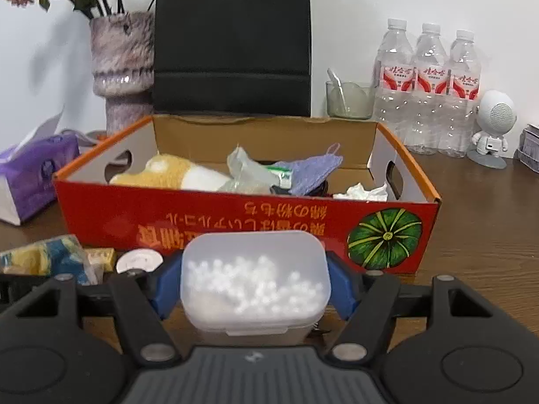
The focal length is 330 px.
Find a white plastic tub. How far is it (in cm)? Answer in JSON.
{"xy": [249, 288], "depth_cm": 10.8}
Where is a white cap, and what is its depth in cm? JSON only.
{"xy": [393, 23], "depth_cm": 46.5}
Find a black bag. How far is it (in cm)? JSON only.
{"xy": [232, 38], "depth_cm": 46.9}
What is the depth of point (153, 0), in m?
0.552
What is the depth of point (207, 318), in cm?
10.4
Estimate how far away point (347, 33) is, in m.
0.526
